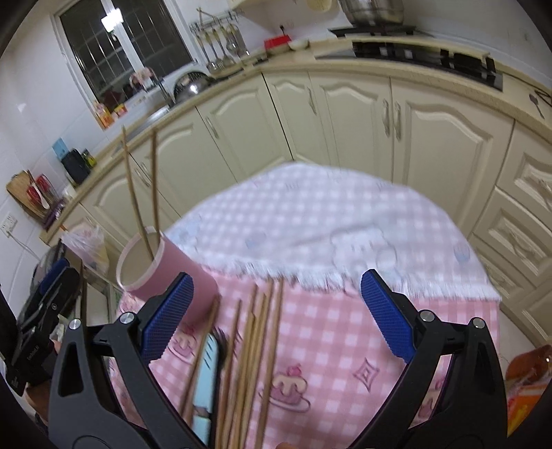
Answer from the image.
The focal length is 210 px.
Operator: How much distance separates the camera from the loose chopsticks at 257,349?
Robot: ~19.4 cm
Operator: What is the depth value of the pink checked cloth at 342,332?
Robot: ~18.3 cm
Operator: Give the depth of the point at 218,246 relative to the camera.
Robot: ~31.1 cm
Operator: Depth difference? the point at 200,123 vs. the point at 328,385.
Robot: ~87.5 cm
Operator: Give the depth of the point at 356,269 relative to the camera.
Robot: ~21.4 cm
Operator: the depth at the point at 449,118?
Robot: ~40.4 cm
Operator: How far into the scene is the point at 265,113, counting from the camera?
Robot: ~119.8 cm
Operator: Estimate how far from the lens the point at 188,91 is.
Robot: ~103.6 cm
